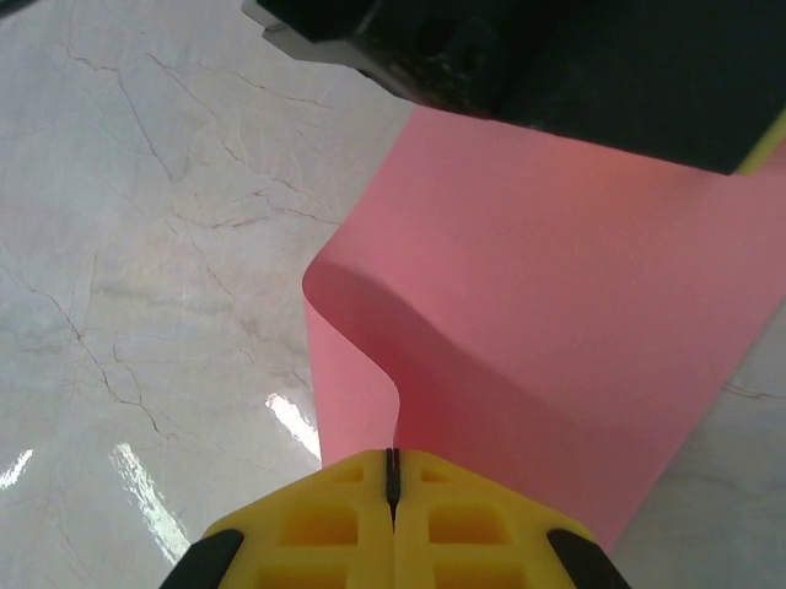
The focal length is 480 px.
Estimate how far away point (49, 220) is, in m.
0.19
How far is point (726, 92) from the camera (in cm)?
6.1
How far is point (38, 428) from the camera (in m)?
0.18
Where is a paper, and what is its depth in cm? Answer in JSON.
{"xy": [553, 297], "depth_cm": 11.2}
